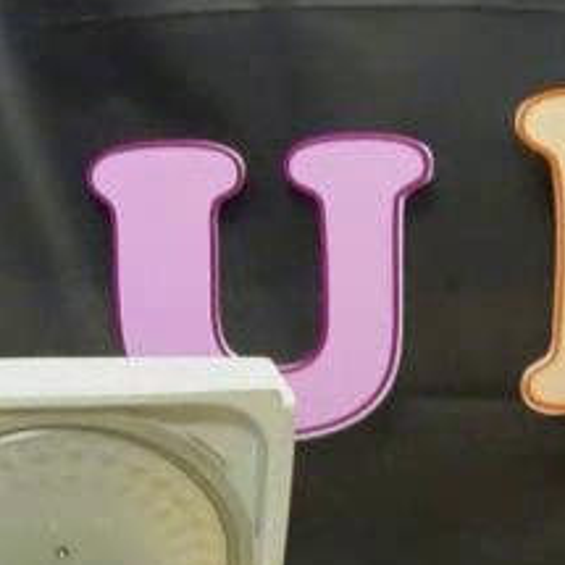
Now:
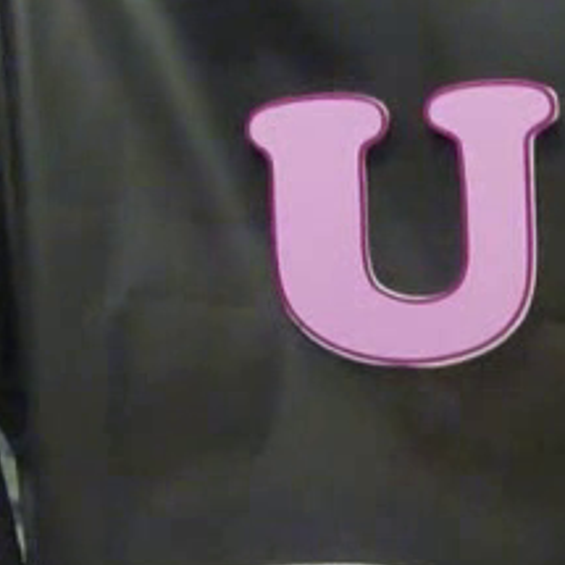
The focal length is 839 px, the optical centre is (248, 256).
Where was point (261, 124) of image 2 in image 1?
[105, 172]
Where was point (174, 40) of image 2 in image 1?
[14, 74]
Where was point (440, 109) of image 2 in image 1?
[302, 163]
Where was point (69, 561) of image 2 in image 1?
out of view
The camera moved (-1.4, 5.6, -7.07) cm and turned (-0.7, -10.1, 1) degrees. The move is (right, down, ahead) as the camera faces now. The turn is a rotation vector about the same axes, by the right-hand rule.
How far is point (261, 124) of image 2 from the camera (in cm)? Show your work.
Same point in image 1: (105, 172)
Lens distortion: too large to triangulate
Depth: about 84.4 cm
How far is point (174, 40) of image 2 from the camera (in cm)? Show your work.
Same point in image 1: (14, 74)
Lens distortion: too large to triangulate
Depth: about 87.3 cm
